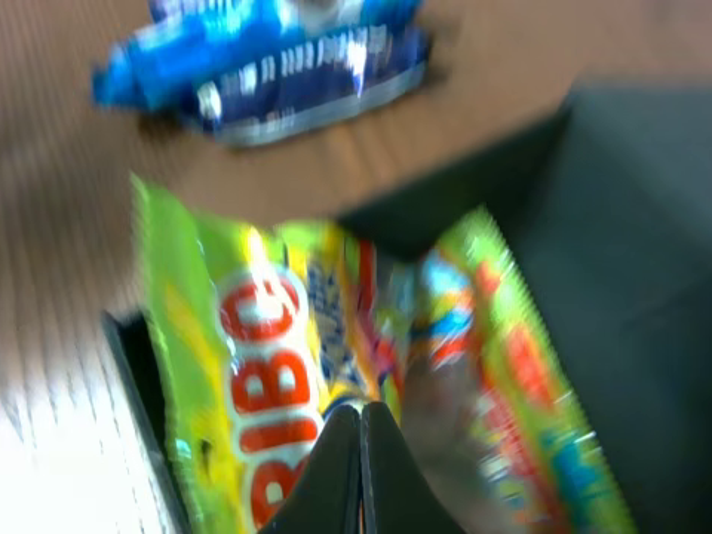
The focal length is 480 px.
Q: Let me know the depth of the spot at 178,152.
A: 0.266 m
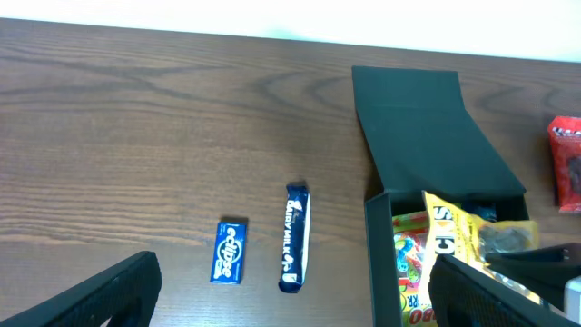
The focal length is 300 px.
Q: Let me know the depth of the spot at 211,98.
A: 0.475 m
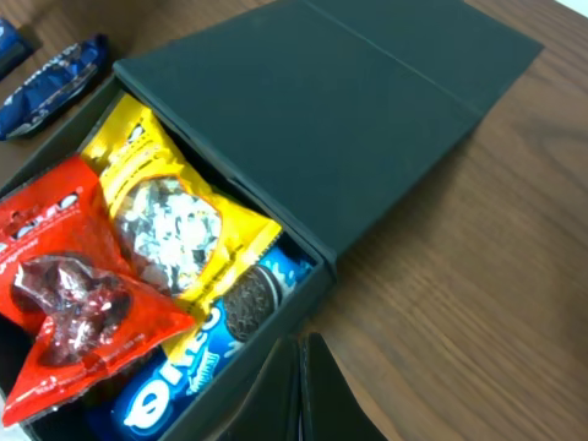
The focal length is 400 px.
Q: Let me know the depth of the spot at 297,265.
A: 0.253 m
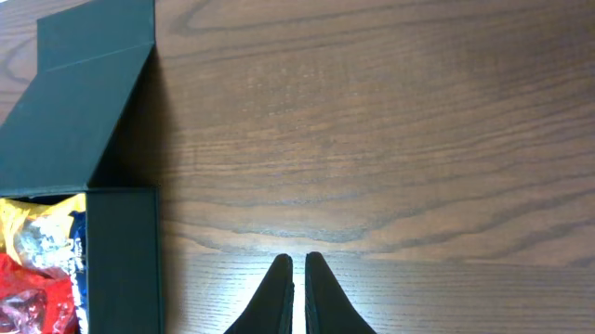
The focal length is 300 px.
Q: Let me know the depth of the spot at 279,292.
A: 0.068 m
